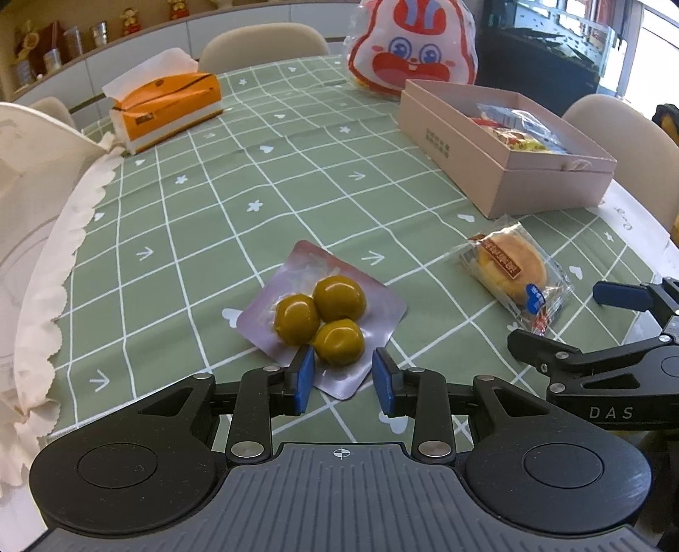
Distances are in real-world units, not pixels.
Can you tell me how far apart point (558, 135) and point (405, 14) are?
286 mm

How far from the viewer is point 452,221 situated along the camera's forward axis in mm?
251

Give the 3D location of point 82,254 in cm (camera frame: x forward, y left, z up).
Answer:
(22.3, 24.1, 2.5)

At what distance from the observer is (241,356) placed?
6.72 inches

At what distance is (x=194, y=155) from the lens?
1.082 ft

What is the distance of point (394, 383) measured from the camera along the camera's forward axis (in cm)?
10.2

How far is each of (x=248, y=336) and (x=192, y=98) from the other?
15.03 inches

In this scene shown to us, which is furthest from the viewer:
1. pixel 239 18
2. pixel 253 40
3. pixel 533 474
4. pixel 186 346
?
pixel 239 18

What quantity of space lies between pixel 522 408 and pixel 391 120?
40.7cm

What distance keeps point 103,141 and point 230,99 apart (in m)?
0.23

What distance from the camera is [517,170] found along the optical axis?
0.22 meters

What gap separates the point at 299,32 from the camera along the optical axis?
709 millimetres

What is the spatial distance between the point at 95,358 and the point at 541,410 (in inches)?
9.36

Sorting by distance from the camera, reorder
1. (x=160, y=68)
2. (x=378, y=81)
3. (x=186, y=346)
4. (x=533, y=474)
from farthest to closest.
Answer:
(x=378, y=81) > (x=160, y=68) > (x=186, y=346) > (x=533, y=474)

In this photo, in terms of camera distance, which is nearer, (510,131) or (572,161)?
(572,161)

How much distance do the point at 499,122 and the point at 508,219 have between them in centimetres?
14.5

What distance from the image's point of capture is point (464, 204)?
0.886ft

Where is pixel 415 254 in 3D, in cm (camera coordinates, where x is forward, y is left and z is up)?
(22.3, -5.3, 1.9)

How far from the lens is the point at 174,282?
20.5cm

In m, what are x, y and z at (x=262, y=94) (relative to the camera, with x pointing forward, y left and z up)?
(0.470, 0.135, 0.321)

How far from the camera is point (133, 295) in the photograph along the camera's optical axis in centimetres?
19.7

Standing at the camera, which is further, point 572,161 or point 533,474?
point 572,161

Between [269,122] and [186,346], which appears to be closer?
[186,346]
